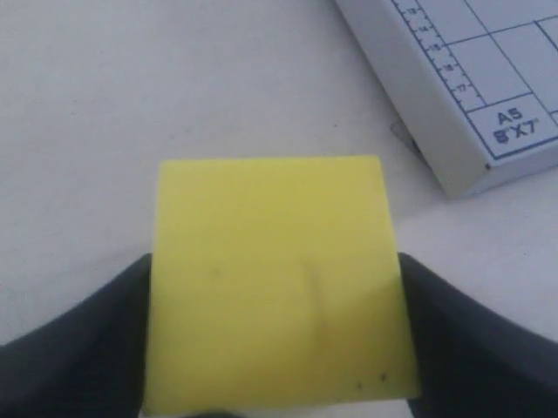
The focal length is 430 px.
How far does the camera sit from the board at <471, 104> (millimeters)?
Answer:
158 mm
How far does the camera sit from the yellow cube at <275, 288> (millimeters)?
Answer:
102 mm
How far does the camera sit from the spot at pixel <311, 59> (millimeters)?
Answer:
207 mm
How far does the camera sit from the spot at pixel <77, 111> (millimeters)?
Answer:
189 mm
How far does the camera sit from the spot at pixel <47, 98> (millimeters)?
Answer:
191 mm
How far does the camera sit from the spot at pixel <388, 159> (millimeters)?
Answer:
185 mm
